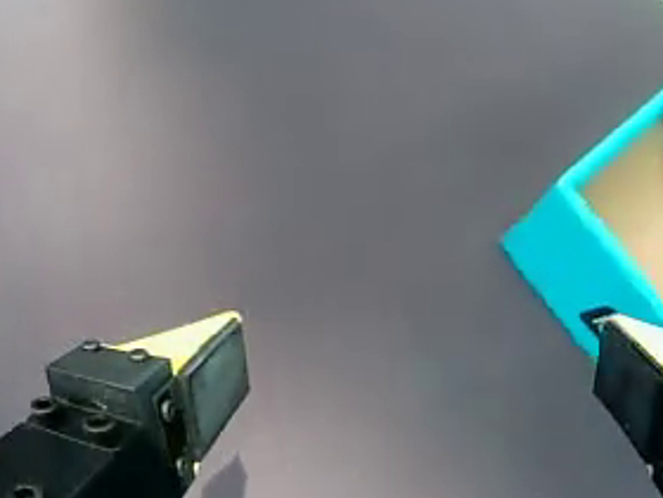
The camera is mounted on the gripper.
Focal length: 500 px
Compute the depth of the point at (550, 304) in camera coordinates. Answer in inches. Approximately 14.0 inches
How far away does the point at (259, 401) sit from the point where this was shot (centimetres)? Approximately 36.8 centimetres
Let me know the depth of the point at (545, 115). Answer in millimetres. Approximately 393 millimetres
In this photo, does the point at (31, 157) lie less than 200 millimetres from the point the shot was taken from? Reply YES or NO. NO
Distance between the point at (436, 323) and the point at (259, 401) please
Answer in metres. Approximately 0.147 metres
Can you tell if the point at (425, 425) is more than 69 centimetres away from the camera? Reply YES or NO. NO
